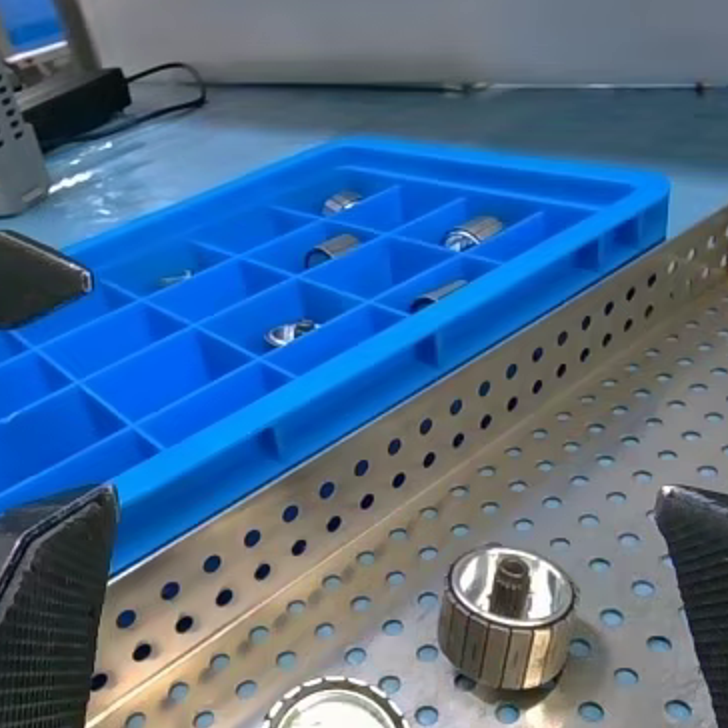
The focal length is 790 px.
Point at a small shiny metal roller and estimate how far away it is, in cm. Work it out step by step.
Pixel: (473, 233)
Edges: (447, 245), (497, 220)
Span in pixels = sqrt((497 - 447)^2 + (245 - 220)^2) = 56 px
Physical span: about 2.7 cm
Distance from the camera = focal length * physical span / span in pixels = 790 * 2.7 / 56 = 38.1 cm
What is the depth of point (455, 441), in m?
0.283
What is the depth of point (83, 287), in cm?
22.3
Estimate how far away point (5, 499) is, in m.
0.259
